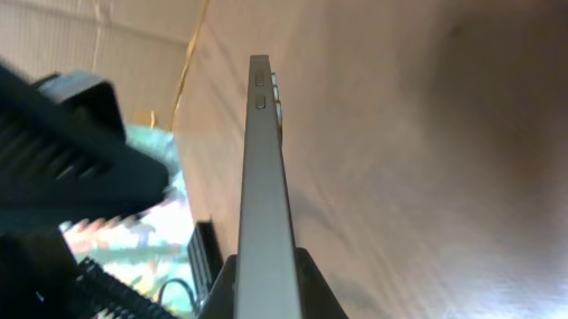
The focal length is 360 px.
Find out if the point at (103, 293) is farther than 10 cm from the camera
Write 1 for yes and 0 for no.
1
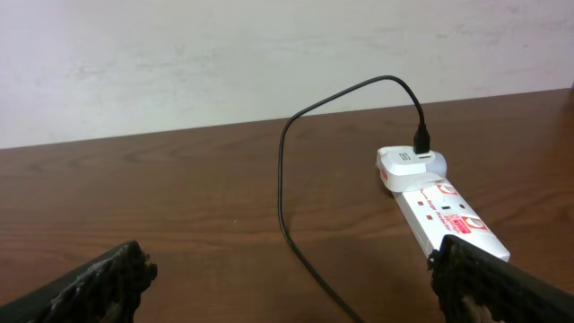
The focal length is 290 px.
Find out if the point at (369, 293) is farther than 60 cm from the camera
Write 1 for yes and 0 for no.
0
